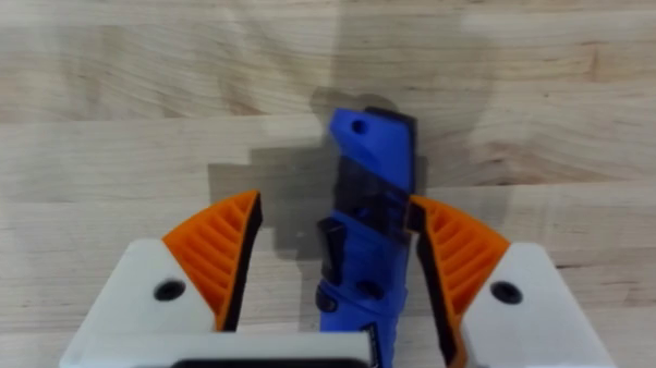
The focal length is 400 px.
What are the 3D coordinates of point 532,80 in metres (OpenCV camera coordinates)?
(0.105, -0.054, 0.206)

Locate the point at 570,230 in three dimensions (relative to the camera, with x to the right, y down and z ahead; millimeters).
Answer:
(147, 28, 243)

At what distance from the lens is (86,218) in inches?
9.18

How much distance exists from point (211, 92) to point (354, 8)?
84mm

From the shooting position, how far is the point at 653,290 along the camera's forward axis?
0.867 feet

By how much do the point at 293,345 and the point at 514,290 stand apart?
2.61 inches

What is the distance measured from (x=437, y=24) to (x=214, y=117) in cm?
12.3

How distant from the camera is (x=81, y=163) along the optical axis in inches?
8.67

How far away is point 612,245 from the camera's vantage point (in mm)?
249

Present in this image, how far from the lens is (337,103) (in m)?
0.208

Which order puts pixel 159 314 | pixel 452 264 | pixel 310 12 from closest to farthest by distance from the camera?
pixel 159 314 < pixel 452 264 < pixel 310 12

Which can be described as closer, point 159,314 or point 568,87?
point 159,314

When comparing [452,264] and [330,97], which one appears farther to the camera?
[330,97]

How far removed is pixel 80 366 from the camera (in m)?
0.094

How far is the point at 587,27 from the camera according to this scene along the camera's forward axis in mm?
196

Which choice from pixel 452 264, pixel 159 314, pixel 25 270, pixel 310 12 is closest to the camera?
pixel 159 314

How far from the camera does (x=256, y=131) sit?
0.214m

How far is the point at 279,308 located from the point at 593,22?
24.0 cm

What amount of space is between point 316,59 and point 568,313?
15.2 cm

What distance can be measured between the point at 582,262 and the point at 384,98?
6.65 inches

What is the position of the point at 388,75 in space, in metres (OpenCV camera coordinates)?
(0.031, -0.055, 0.203)

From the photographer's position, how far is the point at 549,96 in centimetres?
20.9
